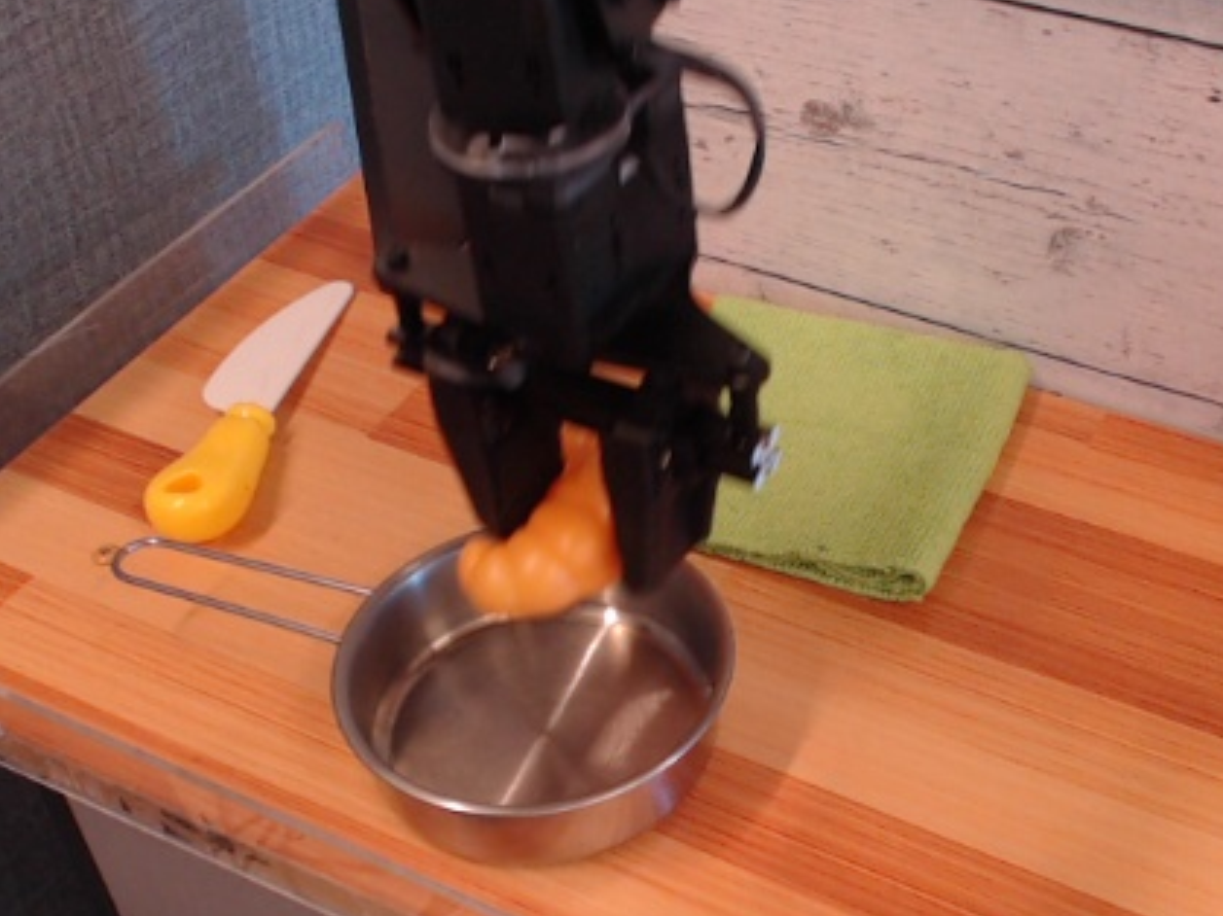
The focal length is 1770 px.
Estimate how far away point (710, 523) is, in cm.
41.7
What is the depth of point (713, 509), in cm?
41.4
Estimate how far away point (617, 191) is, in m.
0.366
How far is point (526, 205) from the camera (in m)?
0.356
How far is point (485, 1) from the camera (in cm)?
33.0
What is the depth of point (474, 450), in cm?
41.1
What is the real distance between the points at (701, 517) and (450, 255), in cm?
8.3
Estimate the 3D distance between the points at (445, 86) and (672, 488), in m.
0.096
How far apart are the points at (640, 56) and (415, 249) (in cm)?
8.4
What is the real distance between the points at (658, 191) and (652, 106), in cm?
1.9
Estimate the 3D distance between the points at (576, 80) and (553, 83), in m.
0.006
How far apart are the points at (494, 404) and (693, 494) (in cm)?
5.0
